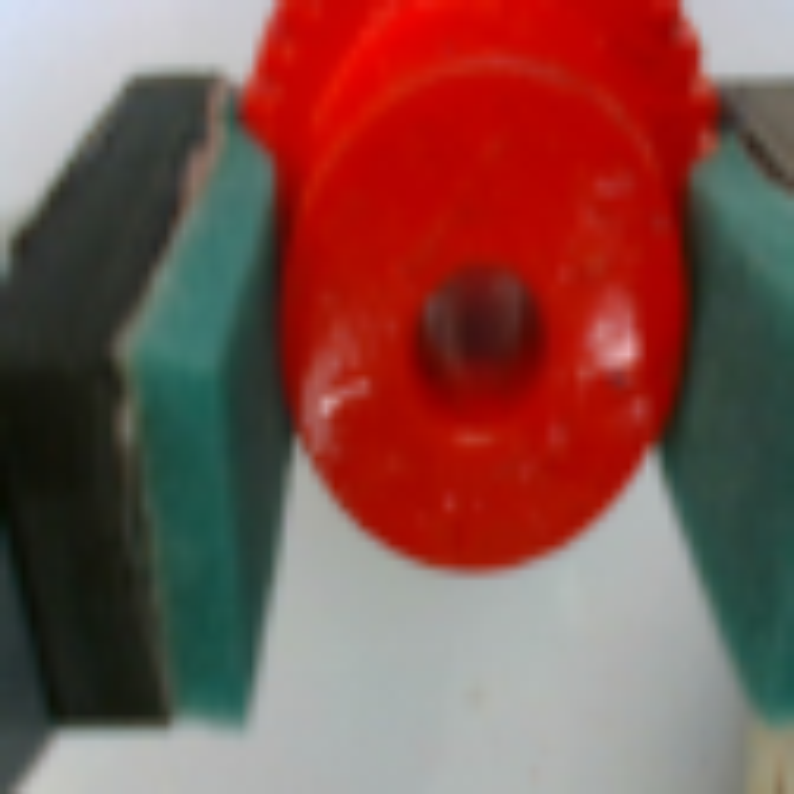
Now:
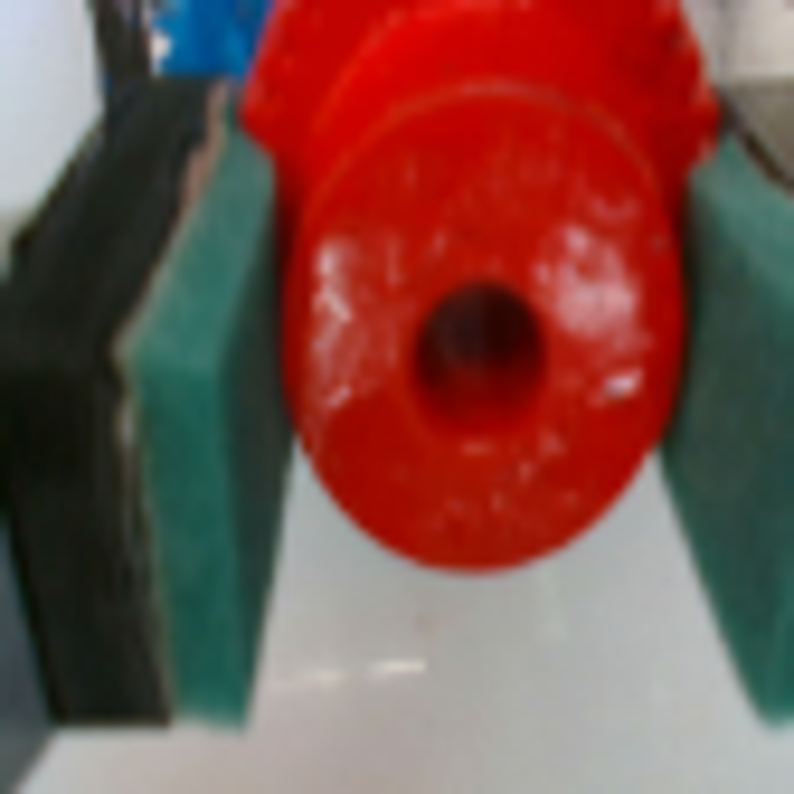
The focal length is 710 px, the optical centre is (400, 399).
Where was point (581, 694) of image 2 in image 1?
[598, 737]
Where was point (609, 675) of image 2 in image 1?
[627, 718]
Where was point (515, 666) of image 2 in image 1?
[532, 712]
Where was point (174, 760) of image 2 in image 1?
out of view
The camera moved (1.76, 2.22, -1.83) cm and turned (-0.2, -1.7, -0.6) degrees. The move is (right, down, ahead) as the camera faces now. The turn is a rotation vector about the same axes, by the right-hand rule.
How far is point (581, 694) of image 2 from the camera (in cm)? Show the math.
In image 1: (598, 737)
Lens distortion: too large to triangulate
Depth by eye ≈ 40.9 cm
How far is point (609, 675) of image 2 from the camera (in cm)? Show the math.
In image 1: (627, 718)
Lens distortion: too large to triangulate
Depth by eye ≈ 40.5 cm
